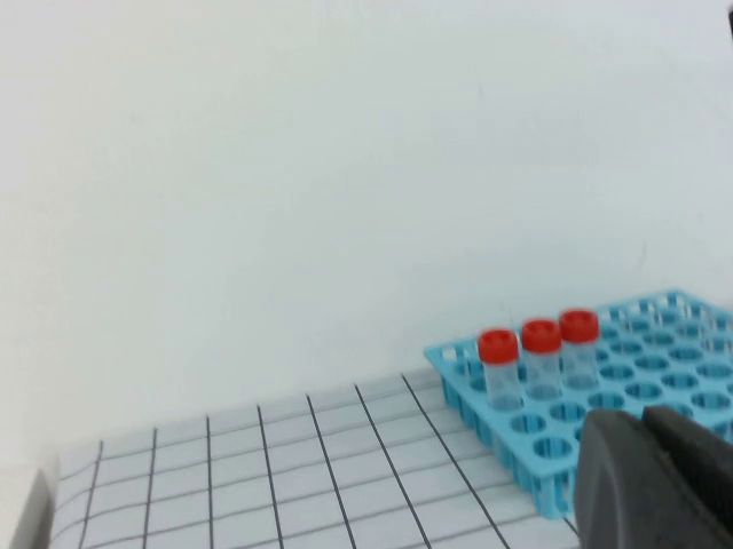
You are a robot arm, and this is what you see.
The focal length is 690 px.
What's the depth to point [459, 475]? [cm] Round it. Say it as you would aloud. -> fifty-two centimetres
At what distance from the camera does point [142, 201] appear? [cm] Round it. Say it as you would aloud. -> fifty-seven centimetres
Tell me the distance between point [254, 502] and point [142, 201]. [cm] Round it. Say it as you would aloud. -> twenty-six centimetres
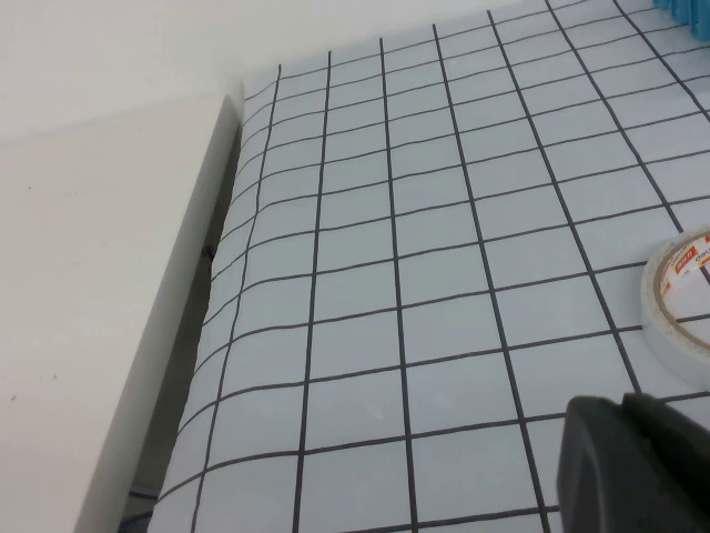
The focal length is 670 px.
What's the depth to point [75, 281]? [cm] Round it. Say it as you would aloud. -> forty-four centimetres
At what distance from the camera does point [117, 333] appear? [cm] Round it. Say it as you would aloud. -> thirty-nine centimetres
Tell me the distance between point [158, 368] and point [253, 434]. [cm] Round it. Say it as you would aloud. -> eleven centimetres
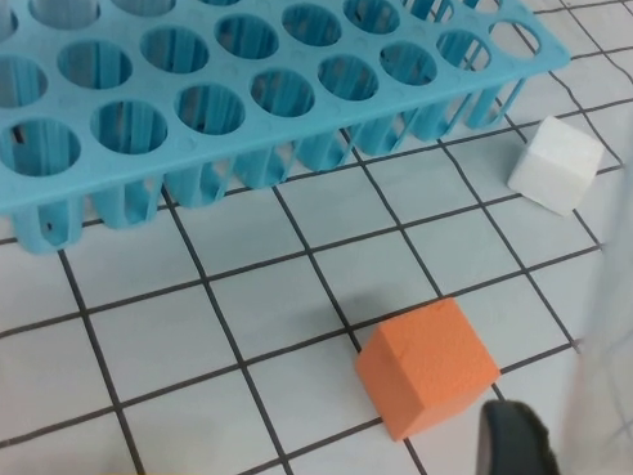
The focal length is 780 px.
What's the depth to point [274, 307]? [cm] Round it. Say it as you would aloud. -> thirty-three centimetres
At what distance from the camera does point [359, 277] appear? [cm] Round it. Say it as you would aloud. -> thirty-five centimetres
Tell me the distance between point [274, 307] and point [94, 7]. [cm] Round it. Say it as you would aloud. -> fourteen centimetres
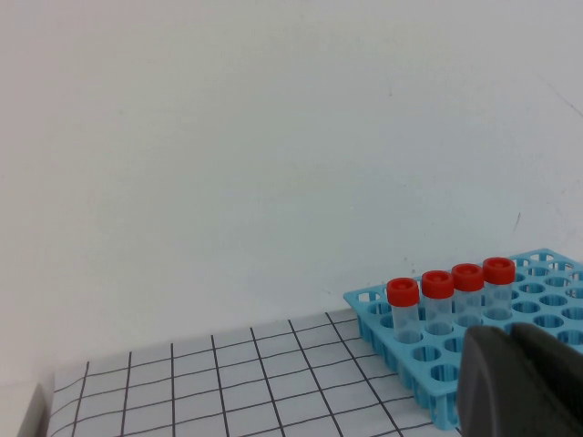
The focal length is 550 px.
What's the depth to point [225, 215]? [cm] Round it. Say it as you would aloud. -> sixty-two centimetres
At what distance from the camera does point [322, 136] appear? [cm] Round it. Say it as you would aloud. -> sixty-two centimetres
Tell me the distance between point [346, 308] and point [322, 136]. [cm] Round it. Say it as you would aloud. -> twenty-two centimetres
